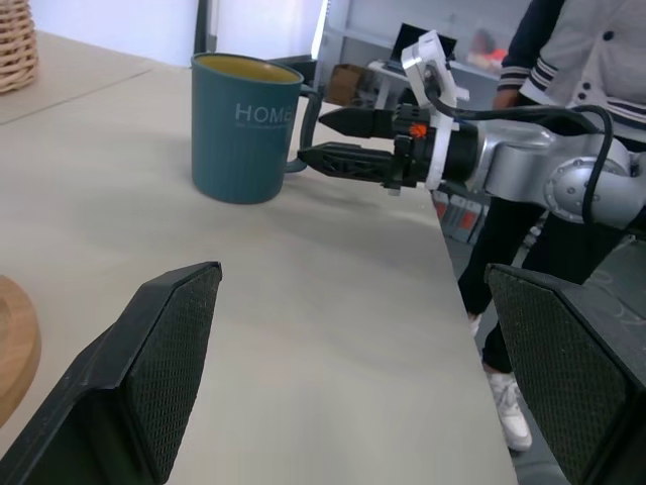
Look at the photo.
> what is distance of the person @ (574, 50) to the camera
764 mm
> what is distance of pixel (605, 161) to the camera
269 mm
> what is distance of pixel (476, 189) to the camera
318 mm
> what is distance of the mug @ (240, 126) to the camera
270 mm
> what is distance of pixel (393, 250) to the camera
294 mm
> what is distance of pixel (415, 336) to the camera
226 mm
